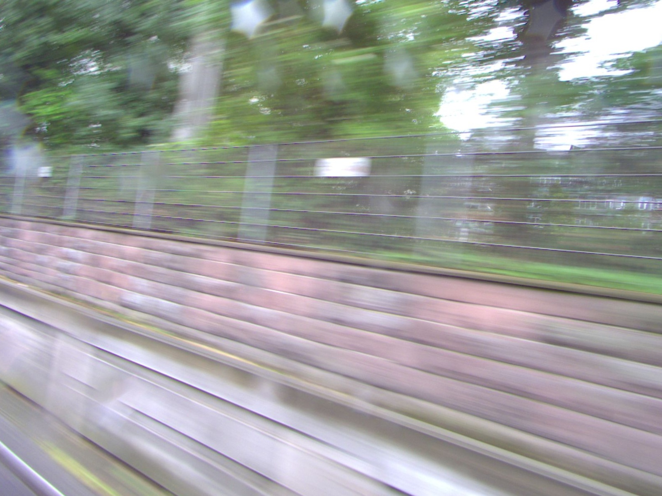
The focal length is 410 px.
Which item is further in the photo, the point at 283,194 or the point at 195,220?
the point at 195,220

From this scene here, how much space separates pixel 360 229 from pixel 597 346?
96.1 inches

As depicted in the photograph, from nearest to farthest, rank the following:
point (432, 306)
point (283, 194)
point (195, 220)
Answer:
point (432, 306)
point (283, 194)
point (195, 220)

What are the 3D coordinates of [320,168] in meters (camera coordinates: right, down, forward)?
(-0.12, -0.91, 4.85)

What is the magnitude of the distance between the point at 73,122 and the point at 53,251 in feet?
8.53

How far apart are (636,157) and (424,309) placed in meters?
2.05

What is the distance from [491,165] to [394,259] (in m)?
1.28

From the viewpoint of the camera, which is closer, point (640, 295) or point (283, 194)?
point (640, 295)

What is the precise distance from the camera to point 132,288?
21.9ft

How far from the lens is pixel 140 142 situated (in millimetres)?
7506

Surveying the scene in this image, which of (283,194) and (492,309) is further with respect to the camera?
(283,194)

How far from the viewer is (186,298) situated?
5844 mm

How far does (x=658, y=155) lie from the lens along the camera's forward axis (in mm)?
3089

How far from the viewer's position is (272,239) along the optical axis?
5340 mm

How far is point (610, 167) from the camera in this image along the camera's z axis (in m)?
3.40

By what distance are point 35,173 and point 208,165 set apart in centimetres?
480

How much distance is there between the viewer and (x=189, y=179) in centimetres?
661

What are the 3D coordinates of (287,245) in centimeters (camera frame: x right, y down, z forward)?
(-51, -2, 484)

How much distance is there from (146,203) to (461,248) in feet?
16.8

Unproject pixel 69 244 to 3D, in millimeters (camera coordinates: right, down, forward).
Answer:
(-4945, -60, 8003)

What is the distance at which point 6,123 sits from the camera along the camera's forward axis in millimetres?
9464

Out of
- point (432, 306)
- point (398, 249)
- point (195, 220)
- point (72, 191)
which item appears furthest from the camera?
point (72, 191)

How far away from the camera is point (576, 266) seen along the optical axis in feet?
10.4
